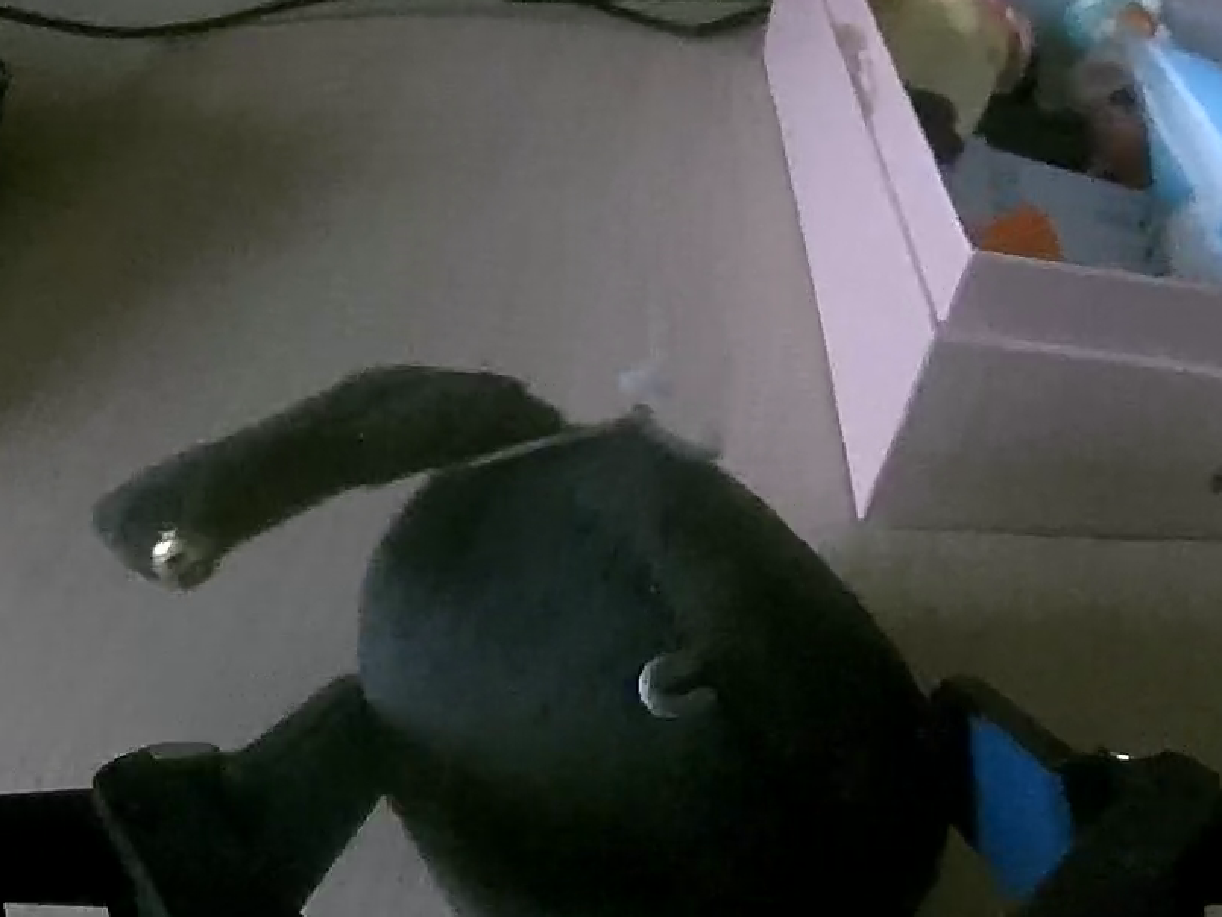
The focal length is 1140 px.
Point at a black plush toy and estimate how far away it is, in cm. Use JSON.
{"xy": [651, 747], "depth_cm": 12.1}
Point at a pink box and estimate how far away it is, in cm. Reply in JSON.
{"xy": [998, 392], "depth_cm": 20.3}
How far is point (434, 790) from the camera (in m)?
0.127
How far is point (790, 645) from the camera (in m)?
0.130
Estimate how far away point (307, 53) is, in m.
0.336
